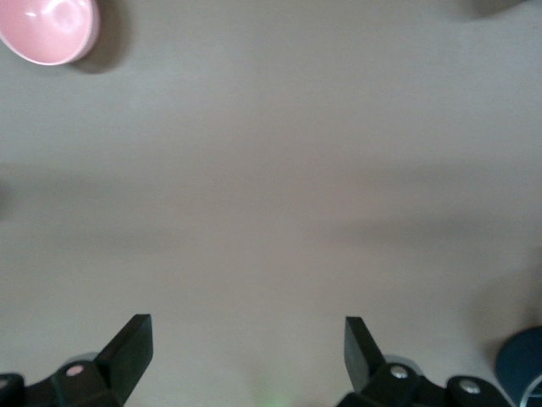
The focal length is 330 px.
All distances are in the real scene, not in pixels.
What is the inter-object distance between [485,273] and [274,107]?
438mm

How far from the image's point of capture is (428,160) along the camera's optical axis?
48.9cm

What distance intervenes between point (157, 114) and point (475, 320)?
632 millimetres

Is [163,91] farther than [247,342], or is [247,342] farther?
[247,342]

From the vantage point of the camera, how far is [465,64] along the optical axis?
1.467 ft

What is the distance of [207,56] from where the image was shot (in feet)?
1.524

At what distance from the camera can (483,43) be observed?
0.439 m

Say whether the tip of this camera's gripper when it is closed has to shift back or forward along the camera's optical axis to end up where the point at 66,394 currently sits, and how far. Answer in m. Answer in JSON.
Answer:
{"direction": "back", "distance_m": 0.069}

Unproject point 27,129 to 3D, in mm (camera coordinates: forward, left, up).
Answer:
(512, 388, 119)

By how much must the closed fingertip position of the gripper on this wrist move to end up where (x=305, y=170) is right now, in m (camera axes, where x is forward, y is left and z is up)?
(0.341, -0.060, 0.112)

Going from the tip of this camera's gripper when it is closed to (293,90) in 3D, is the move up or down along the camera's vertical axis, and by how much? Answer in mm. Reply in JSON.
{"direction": "up", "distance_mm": 225}

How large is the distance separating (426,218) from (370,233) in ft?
0.294

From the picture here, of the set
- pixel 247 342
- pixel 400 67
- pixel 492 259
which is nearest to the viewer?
pixel 400 67

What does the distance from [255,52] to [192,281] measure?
38.7 cm

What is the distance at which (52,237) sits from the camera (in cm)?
56.7

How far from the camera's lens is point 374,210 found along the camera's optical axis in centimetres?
51.7

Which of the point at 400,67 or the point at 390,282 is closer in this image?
the point at 400,67

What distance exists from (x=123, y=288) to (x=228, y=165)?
303mm

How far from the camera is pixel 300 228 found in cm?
53.3

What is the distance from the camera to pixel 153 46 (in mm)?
465

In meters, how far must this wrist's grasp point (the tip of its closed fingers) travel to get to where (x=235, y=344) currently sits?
0.495

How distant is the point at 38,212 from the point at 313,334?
1.725ft

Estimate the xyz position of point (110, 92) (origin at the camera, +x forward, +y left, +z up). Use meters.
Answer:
(0.488, 0.244, 0.168)

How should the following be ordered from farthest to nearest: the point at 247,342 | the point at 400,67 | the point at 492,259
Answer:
the point at 247,342, the point at 492,259, the point at 400,67

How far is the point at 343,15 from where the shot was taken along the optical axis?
439 millimetres

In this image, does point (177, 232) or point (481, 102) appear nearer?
point (481, 102)

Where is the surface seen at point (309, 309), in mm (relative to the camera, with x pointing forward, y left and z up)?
(579, -64, -184)
